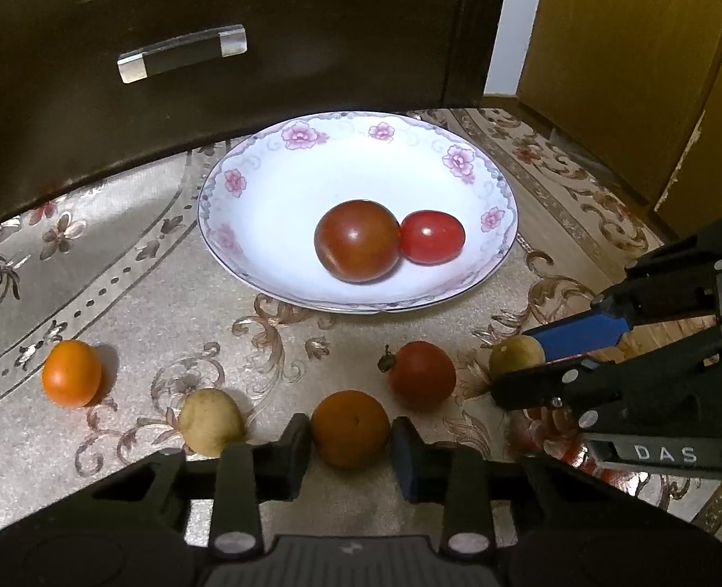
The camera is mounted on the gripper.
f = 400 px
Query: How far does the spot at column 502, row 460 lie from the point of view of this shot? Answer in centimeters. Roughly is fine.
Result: 16 cm
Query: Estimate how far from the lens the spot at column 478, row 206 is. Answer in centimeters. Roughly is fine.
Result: 23 cm
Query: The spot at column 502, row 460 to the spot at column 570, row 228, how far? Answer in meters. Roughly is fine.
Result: 0.18 m
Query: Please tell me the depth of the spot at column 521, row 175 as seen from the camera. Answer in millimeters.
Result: 294 mm
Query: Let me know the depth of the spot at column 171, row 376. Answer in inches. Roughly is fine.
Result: 7 in
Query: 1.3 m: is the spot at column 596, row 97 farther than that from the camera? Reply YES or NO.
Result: NO
